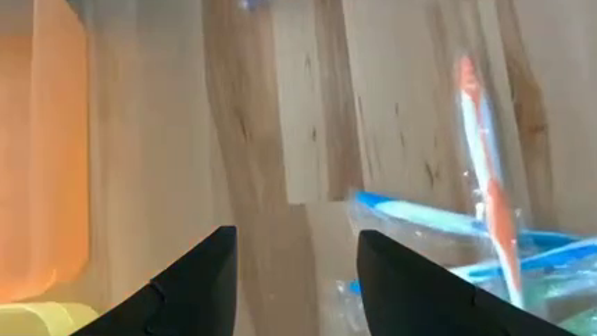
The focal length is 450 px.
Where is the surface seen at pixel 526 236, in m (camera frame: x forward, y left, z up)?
(0.254, -0.123, -0.038)

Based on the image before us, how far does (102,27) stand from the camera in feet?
0.958

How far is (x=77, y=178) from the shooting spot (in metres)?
0.254

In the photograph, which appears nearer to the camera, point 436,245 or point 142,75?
point 436,245

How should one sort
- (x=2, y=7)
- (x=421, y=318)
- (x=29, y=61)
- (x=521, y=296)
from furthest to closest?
(x=29, y=61) → (x=2, y=7) → (x=521, y=296) → (x=421, y=318)

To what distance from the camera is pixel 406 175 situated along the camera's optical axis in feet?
0.876

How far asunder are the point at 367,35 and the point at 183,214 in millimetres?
158

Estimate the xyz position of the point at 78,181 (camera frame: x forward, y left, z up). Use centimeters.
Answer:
(25.6, 13.1, -0.8)

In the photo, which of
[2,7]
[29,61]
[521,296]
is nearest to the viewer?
[521,296]

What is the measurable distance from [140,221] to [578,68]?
27.4 cm

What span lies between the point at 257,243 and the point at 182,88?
10.9 cm

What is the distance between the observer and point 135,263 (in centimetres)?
26.0

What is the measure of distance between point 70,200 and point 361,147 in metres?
0.170

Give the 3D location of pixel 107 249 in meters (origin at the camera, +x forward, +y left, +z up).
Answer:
(0.262, 0.116, -0.049)

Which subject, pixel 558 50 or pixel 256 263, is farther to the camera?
pixel 558 50

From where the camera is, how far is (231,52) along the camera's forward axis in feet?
0.938

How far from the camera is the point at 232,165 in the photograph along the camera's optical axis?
271 mm

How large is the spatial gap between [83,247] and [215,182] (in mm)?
88

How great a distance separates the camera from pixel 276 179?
0.881 ft

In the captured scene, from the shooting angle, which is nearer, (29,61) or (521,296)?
(521,296)

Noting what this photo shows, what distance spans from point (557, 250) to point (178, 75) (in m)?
0.238

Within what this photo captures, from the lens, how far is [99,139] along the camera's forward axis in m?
0.276

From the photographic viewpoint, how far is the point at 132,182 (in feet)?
0.888
